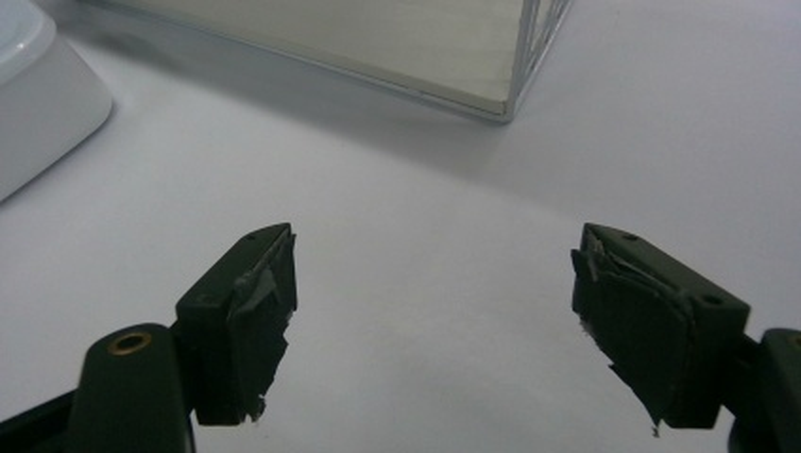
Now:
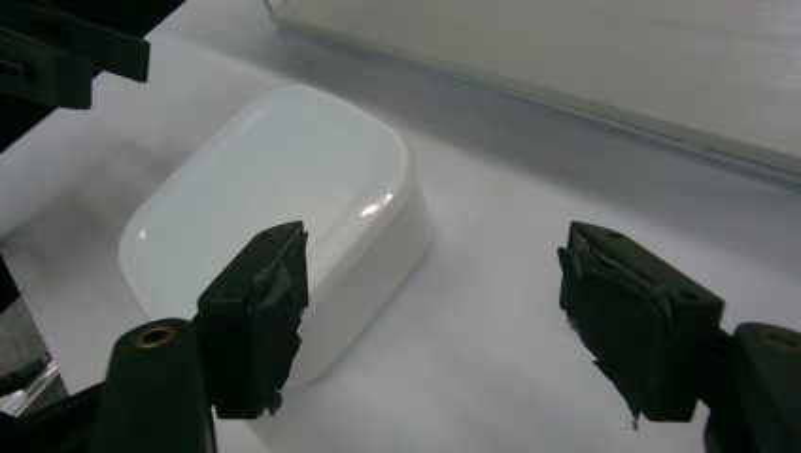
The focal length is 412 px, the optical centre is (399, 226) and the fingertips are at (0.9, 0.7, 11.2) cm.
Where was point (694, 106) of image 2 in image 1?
[412, 60]
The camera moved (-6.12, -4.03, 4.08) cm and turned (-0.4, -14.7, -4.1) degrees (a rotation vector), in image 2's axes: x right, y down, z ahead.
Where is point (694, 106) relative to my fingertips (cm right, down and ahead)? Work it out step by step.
Match in image 1: (412, 60)
Lens distortion: small
Corrected for the turn = (412, 60) rotated by (0.4, 14.7, 4.1) degrees = (534, 54)
Shift in x = 534 − 694 = -160 px
Pixels from centre = 534 − 399 = 135 px
Depth = (focal length × move right − pixels from centre × move ahead) / shift = (412 × (-6.12) − 135 × 4.08) / (-160) = (-2521.44 − 550.8) / (-160) = -3072.24 / (-160) = 19.2 cm
Right of the camera ≈ 13.9 cm
Down from the camera ≈ -5.6 cm
From the fingertips = (right, down, depth) − fingertips = (13.9, -5.6, 19.2) − (0.9, 0.7, 11.2) = (13.0, -6.3, 8.0) cm
Between the fingers? no
